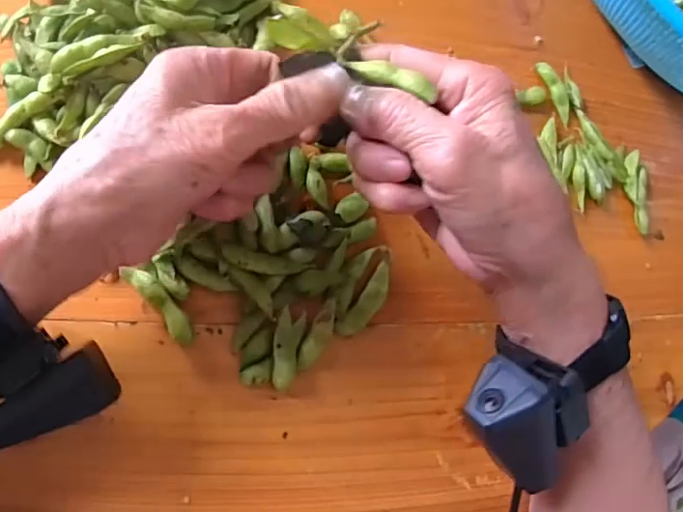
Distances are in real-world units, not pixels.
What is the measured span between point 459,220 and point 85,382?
17.2 centimetres

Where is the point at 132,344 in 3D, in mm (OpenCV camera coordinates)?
(-102, 44, 277)

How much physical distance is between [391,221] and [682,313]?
234 millimetres

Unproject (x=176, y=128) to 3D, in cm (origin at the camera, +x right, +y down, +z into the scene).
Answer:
(-6.0, -4.8, 20.9)

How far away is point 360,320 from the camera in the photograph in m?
0.306

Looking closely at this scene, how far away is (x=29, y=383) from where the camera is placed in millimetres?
221

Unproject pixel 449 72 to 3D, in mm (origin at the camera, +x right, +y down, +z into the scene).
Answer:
(48, -76, 241)

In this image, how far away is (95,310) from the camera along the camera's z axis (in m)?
0.277

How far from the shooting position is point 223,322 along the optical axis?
11.49 inches

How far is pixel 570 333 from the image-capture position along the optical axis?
0.244 metres

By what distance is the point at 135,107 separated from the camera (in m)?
0.212

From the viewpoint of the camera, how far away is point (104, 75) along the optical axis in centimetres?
27.6

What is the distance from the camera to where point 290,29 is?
236mm

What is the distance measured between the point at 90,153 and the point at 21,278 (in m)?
0.056

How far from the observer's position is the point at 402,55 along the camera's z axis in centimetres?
24.8

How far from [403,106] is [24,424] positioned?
213mm
